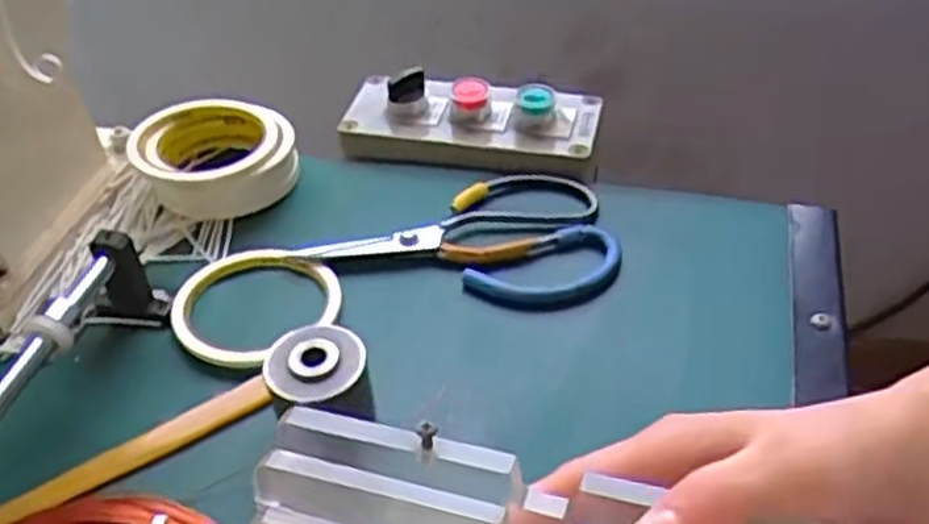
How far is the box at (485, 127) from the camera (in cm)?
61.1
